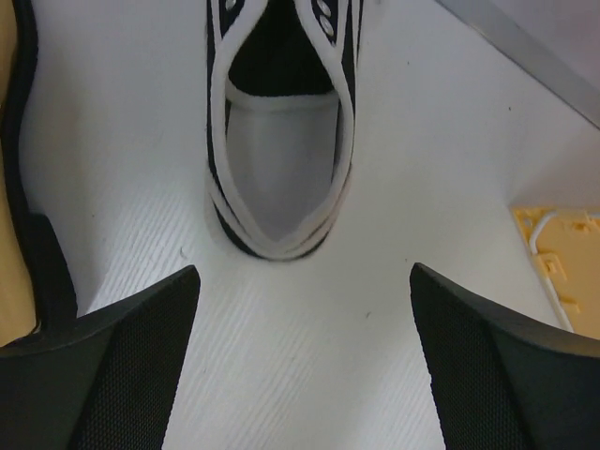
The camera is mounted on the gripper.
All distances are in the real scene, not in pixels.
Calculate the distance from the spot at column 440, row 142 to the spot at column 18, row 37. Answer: Around 251 millimetres, point to point.
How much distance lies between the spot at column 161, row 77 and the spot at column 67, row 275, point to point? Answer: 127 millimetres or so.
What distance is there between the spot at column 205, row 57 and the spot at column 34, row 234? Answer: roughly 137 millimetres
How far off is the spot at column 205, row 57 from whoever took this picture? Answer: About 217 millimetres from the camera.
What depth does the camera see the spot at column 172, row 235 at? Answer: It's roughly 222 millimetres from the lens.
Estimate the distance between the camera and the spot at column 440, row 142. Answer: About 250 millimetres.
